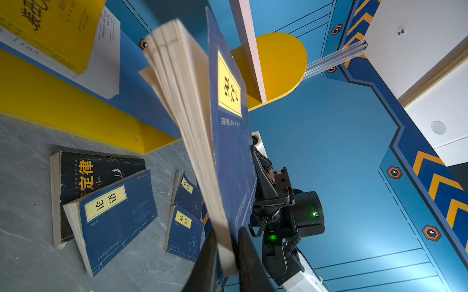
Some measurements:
[request] Relative to the yellow book, is the camera's pointing error a leftward one?
[reply] no
[request] Does a leftward nudge carry the yellow book toward the centre or away from the centre of the image?
[reply] away from the centre
